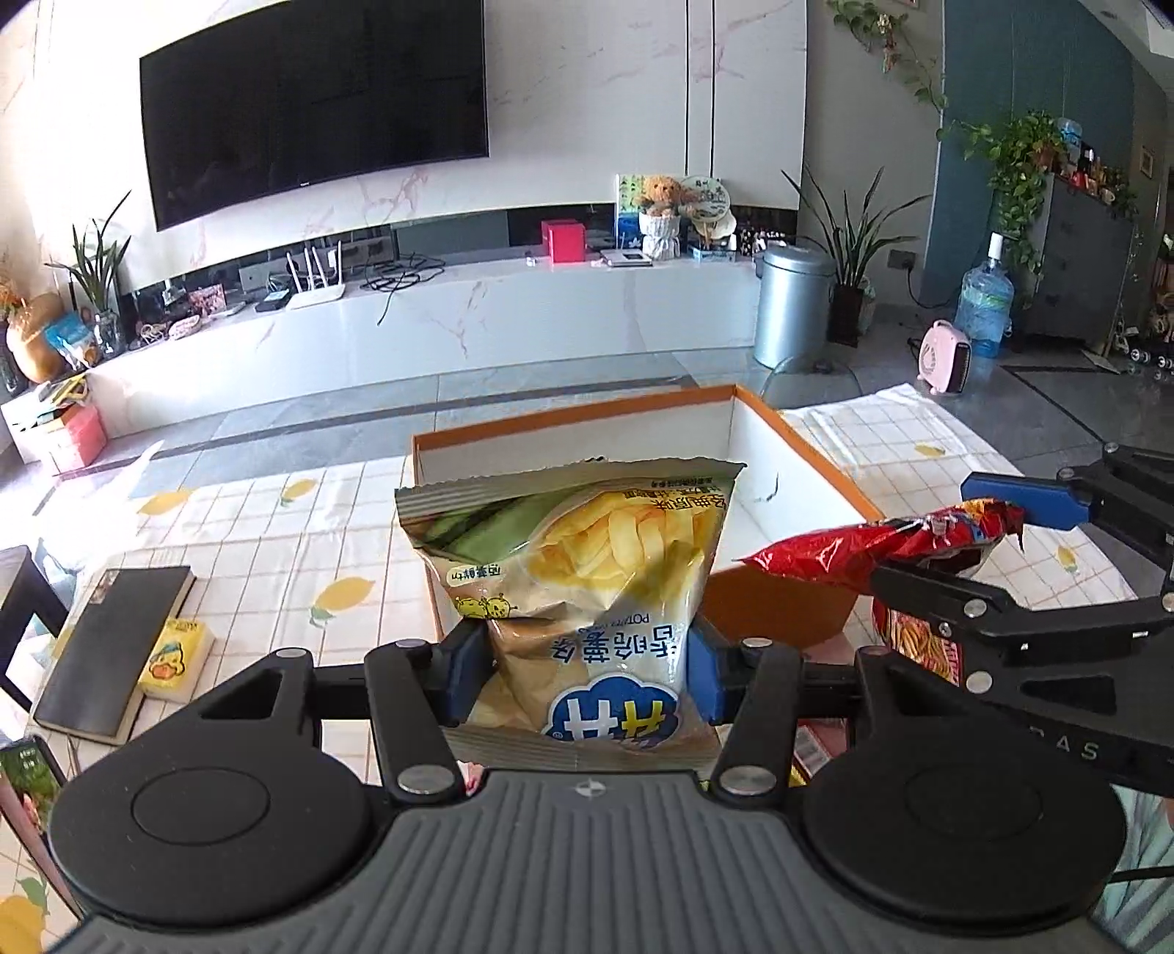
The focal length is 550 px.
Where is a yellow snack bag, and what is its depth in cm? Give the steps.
Location: (585, 564)
Opposite edges: (569, 466), (575, 741)
Size in pixels = sqrt((575 - 569)**2 + (741 - 466)**2) = 275 px
Physical size ~ 6.2 cm
Depth = focal length * physical size / size in pixels = 550 * 6.2 / 275 = 12.4 cm
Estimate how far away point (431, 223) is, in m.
1.63
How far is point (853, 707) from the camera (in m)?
0.08
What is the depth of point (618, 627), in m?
0.11
